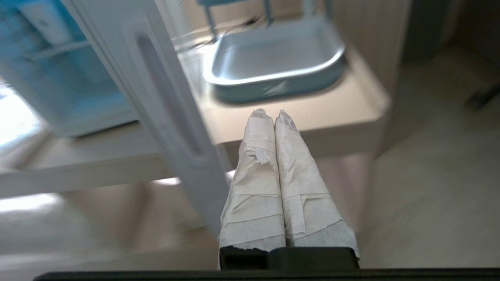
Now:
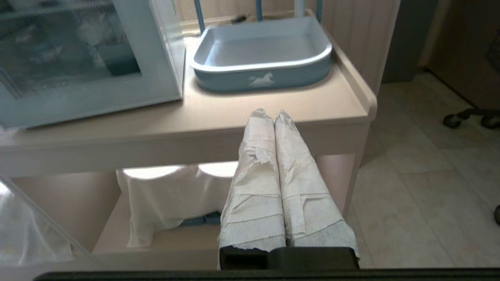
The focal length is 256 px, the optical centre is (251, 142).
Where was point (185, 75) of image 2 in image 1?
[202, 88]
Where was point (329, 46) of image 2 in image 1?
[339, 49]
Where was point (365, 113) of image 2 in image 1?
[378, 115]
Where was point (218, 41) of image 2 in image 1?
[232, 52]
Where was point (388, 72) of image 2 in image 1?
[406, 55]
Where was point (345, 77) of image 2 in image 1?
[357, 79]
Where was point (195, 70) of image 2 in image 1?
[211, 84]
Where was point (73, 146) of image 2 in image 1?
[110, 163]
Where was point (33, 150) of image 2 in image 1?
[76, 168]
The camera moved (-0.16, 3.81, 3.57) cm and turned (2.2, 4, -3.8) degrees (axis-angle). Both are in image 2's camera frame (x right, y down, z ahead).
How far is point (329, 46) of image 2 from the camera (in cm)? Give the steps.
Same point in image 1: (339, 49)
Lens distortion: small
Without the rotation = (339, 49) rotated by (-2.2, -4, 3.8) degrees = (324, 67)
Parallax in y = 67 − 46 = 21 px
Pixels from centre = 67 − 142 = -75 px
Depth = (focal length × move down − pixels from centre × move ahead) / parallax = (256 × 3.81 − (-75) × 3.57) / 21 = (975.36 − (-267.75)) / 21 = 1243.11 / 21 = 59.2 cm
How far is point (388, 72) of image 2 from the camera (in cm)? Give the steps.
Same point in image 1: (406, 55)
Lens distortion: small
Without the rotation = (406, 55) rotated by (-2.2, -4, 3.8) degrees = (386, 78)
Parallax in y = 78 − 72 = 6 px, too small to triangulate
Depth ≈ 210.2 cm
